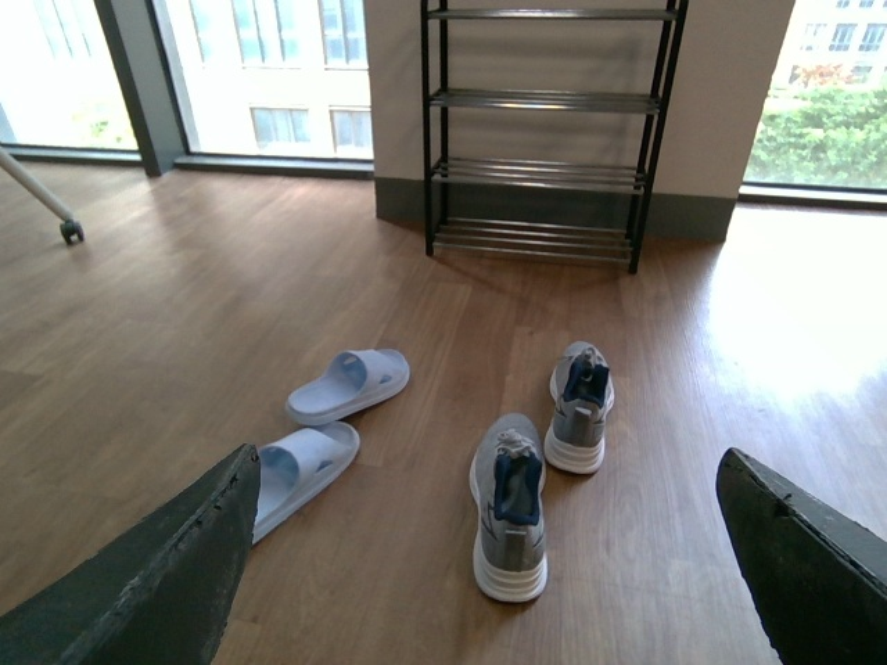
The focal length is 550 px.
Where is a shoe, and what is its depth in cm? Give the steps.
Position in the image: (580, 384)
Opposite edges: (556, 405), (609, 410)
Size in pixels = sqrt((609 - 556)^2 + (410 - 405)^2) = 53 px
Actual size ≈ 7.1 cm
Distance from the camera = focal length * actual size / size in pixels = 550 * 7.1 / 53 = 73.7 cm
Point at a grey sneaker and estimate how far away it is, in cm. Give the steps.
Position in the image: (506, 478)
Opposite edges: (479, 508), (541, 507)
Size in pixels = sqrt((541 - 479)^2 + (508 - 507)^2) = 62 px
Actual size ≈ 7.0 cm
Distance from the camera = focal length * actual size / size in pixels = 550 * 7.0 / 62 = 62.1 cm
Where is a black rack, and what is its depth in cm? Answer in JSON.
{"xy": [501, 236], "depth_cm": 146.0}
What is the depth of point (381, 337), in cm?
104.5
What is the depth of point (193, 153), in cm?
208.4
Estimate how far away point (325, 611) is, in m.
0.603
